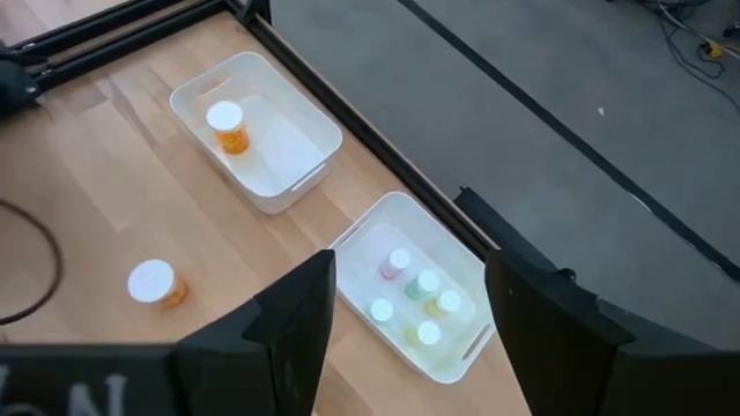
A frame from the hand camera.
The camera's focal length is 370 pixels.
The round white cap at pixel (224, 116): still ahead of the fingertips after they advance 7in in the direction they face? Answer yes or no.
yes
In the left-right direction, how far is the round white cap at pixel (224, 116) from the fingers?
19.7cm left
